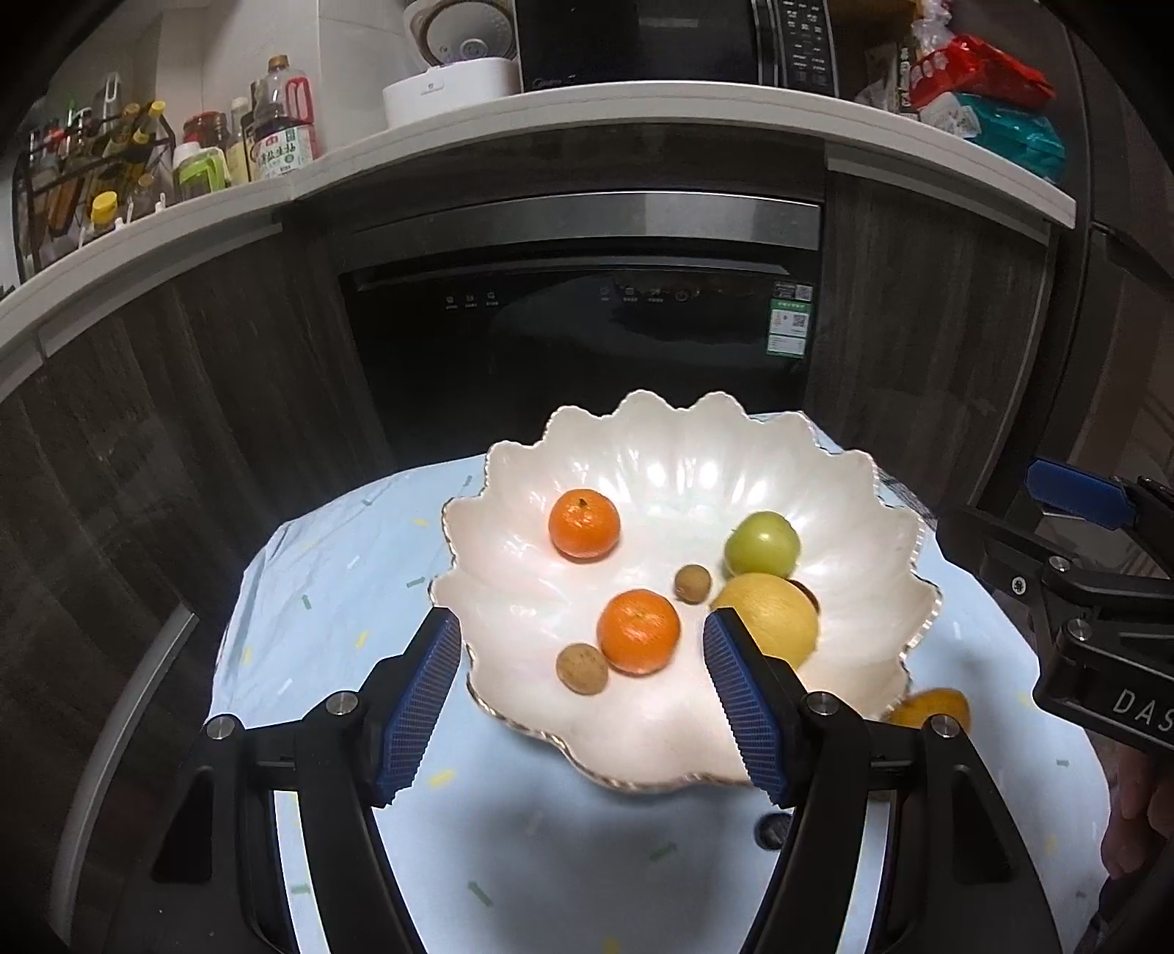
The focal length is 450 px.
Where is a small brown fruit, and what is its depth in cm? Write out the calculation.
Position in the image: (582, 666)
Edge pixels: (555, 669), (608, 669)
Size in the image = 608 - 555 = 53 px
True size ≈ 2.7 cm
Depth = focal length × true size / size in the image = 450 × 2.7 / 53 = 22.9 cm
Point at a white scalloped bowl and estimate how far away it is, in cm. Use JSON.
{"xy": [661, 456], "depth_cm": 34.3}
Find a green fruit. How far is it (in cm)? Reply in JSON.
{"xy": [761, 545], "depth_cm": 24.4}
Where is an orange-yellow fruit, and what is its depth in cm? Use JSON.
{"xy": [929, 709], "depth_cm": 16.3}
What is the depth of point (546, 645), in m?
0.248
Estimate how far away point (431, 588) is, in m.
0.211
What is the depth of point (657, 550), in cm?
30.9
